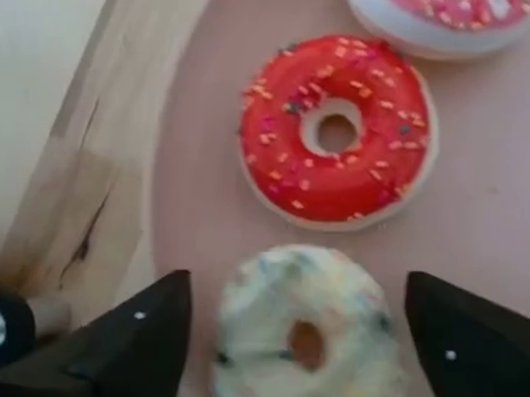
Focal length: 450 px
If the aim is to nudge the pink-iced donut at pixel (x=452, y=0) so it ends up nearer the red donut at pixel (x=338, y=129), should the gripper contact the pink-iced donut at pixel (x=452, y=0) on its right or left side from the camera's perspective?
Right
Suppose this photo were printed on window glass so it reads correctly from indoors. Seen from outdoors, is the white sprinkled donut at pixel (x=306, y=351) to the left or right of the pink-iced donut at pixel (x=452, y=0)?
Right
